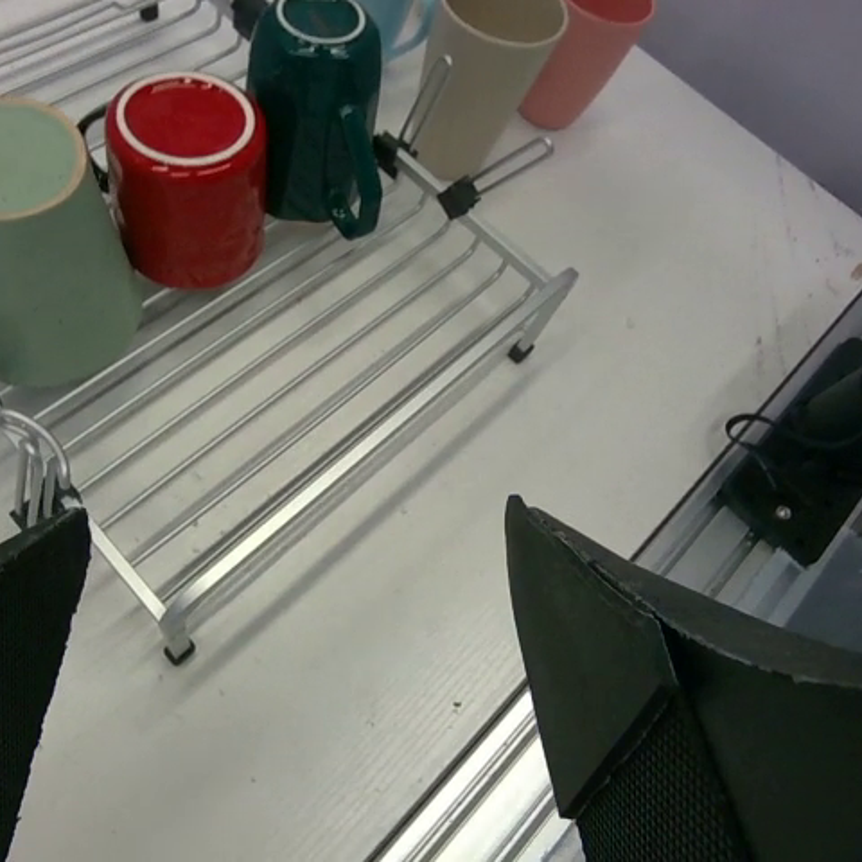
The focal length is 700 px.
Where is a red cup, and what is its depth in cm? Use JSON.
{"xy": [185, 133], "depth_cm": 35.0}
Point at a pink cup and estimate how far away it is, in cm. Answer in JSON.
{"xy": [568, 72], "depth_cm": 53.8}
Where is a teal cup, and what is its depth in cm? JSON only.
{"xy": [316, 52], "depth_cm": 35.5}
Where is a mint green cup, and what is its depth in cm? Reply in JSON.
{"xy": [29, 261], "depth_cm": 30.4}
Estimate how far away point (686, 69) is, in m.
0.689
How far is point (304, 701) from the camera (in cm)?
37.0
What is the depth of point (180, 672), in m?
0.366
